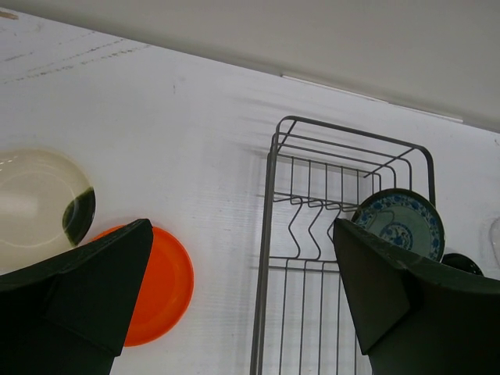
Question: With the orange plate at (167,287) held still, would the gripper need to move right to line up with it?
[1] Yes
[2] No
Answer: 2

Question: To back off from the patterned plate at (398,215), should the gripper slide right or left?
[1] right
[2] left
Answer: 2

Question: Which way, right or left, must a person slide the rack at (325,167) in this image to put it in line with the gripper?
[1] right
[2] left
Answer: 2

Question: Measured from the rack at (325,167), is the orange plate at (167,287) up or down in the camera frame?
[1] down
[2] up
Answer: 1

